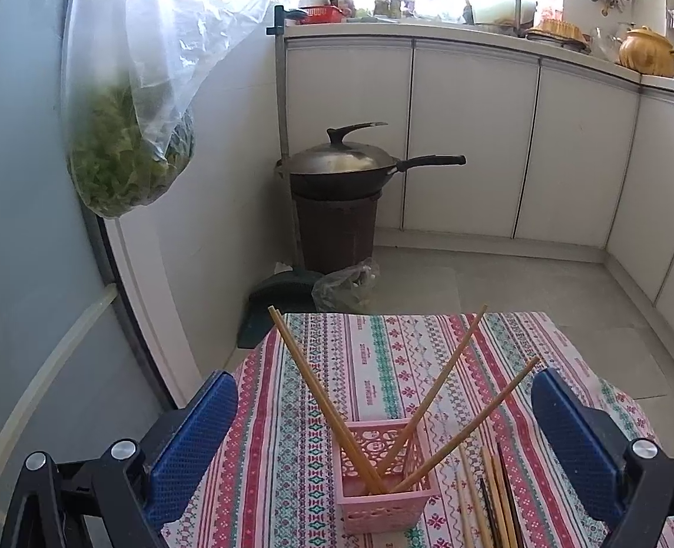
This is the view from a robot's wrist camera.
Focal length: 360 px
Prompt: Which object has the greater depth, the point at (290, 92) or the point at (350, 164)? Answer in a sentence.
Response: The farther one is the point at (290, 92).

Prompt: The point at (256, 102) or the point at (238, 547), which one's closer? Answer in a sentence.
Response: That would be the point at (238, 547).

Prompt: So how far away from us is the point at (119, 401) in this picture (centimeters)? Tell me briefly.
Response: Approximately 33.4 cm.

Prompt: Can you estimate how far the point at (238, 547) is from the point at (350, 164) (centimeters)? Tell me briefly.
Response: Somewhere around 82.2 cm.

